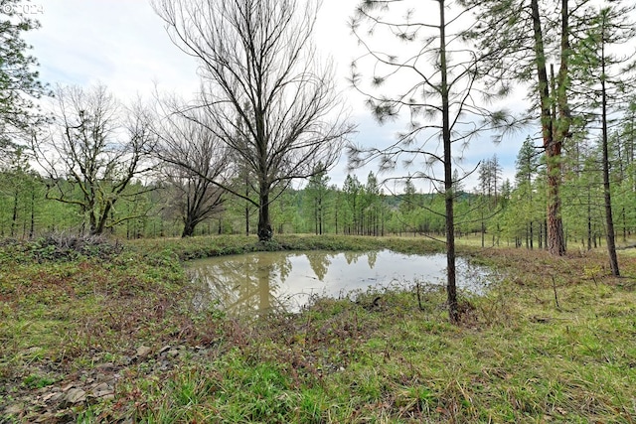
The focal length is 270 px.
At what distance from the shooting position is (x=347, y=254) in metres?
11.6

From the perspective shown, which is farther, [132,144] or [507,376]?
[132,144]

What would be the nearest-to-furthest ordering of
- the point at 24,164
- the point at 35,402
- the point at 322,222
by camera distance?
the point at 35,402
the point at 24,164
the point at 322,222

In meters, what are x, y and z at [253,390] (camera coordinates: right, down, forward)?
(-0.49, 1.37, 2.04)

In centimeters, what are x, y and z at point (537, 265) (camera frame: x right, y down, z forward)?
(630, 154, 770)

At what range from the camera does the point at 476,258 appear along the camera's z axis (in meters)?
10.4

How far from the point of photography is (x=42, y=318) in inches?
142

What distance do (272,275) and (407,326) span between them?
4.59 meters

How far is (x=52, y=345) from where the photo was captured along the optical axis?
112 inches

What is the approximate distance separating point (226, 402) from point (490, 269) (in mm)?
9001

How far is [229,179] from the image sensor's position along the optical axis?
16.4 metres

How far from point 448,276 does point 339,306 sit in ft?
6.51

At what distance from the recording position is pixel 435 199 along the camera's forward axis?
3891 mm

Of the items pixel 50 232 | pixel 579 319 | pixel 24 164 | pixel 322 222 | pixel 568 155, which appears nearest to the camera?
pixel 579 319

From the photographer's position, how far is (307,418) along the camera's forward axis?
1.80 meters

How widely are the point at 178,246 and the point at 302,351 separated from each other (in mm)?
8858

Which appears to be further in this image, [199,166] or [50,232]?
[199,166]

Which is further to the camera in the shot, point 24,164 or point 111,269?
point 24,164

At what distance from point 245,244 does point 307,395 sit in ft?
33.0

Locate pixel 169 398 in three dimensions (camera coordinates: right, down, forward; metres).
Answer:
(-1.04, 1.31, 1.88)

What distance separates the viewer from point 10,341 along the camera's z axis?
9.17 ft

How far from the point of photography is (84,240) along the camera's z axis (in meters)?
7.68

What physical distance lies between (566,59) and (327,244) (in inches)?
398
